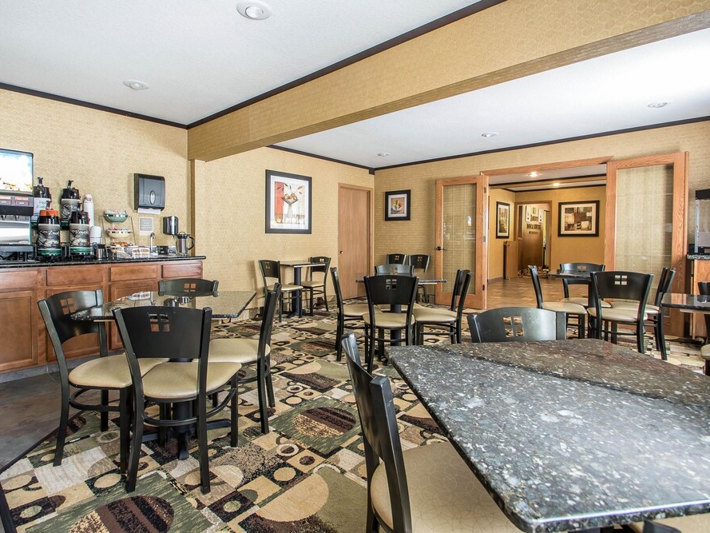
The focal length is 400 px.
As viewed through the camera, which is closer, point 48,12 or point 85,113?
point 48,12

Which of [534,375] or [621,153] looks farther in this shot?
[621,153]

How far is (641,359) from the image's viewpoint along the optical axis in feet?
5.01

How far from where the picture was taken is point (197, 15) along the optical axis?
2.76 meters

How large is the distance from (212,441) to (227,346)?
1.89 ft

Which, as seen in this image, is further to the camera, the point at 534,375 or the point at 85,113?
the point at 85,113

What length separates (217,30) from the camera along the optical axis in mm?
2960

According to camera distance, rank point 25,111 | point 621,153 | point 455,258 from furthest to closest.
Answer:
point 455,258 → point 621,153 → point 25,111

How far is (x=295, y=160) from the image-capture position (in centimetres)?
689

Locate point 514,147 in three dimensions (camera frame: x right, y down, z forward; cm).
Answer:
(258, -193, 666)

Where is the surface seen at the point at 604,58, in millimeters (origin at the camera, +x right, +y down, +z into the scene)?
(2088, -1745, 3483)

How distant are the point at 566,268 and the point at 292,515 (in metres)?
4.65

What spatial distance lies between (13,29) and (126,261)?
84.8 inches

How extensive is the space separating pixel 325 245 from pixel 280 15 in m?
4.93

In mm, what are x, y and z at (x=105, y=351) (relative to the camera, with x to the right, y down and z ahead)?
(-1690, 574, 2678)

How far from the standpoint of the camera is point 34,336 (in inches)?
140

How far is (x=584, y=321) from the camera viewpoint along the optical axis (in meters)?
4.51

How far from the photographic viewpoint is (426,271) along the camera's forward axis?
7.88 metres

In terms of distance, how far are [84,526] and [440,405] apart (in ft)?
5.49

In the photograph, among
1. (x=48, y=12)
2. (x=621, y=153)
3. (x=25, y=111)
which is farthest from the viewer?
(x=621, y=153)

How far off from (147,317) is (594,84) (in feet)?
14.7

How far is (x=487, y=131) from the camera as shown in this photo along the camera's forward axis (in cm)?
578

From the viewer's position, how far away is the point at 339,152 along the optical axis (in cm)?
706
